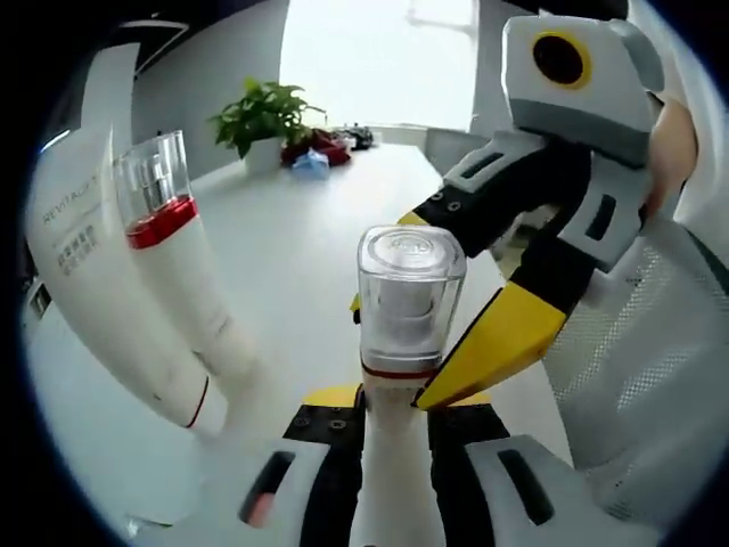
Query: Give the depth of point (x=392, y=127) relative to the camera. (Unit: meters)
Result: About 1.74 m
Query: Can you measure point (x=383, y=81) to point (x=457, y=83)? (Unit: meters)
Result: About 0.63 m
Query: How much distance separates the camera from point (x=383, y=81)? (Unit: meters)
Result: About 1.52 m
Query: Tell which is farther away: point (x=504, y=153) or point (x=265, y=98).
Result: Point (x=265, y=98)
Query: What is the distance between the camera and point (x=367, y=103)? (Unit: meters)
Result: About 1.65 m
